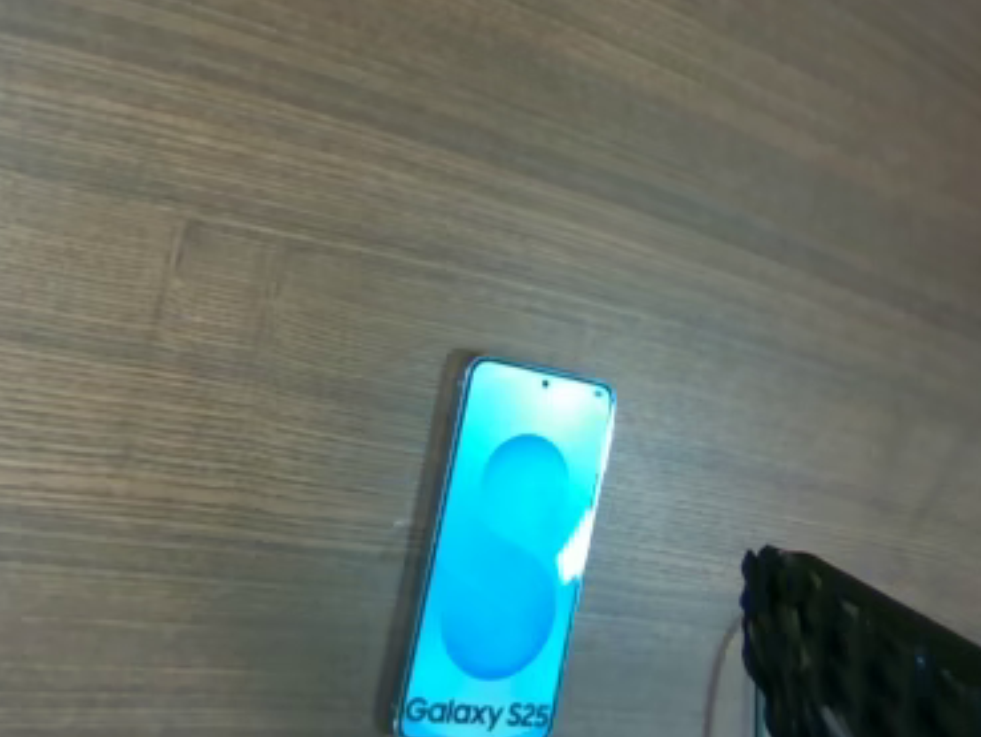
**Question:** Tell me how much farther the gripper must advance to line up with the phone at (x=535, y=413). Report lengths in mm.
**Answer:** 212 mm

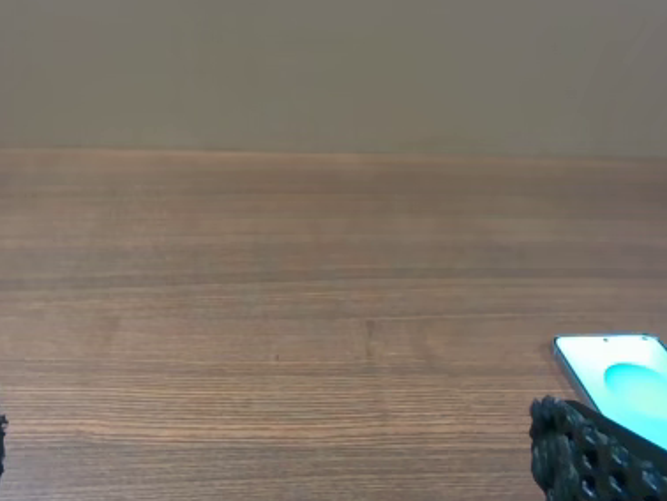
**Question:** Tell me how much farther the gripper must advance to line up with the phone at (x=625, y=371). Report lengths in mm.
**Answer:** 198 mm

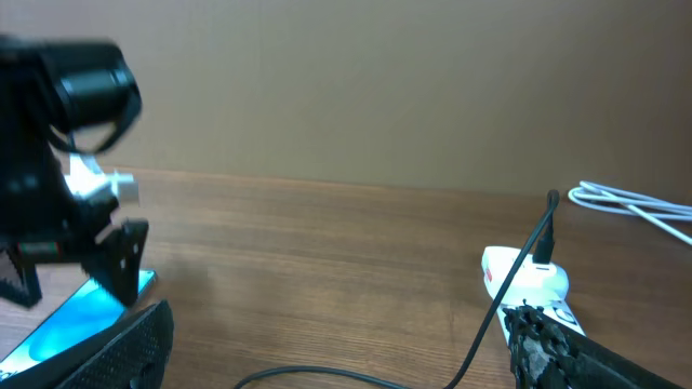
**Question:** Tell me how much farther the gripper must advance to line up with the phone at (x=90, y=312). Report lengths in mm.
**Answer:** 180 mm

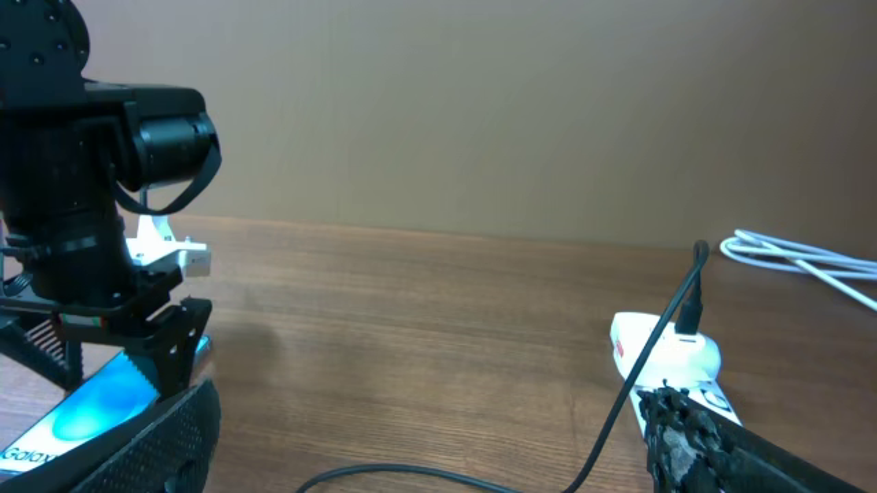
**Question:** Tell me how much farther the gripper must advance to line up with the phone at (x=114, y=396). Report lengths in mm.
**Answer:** 177 mm

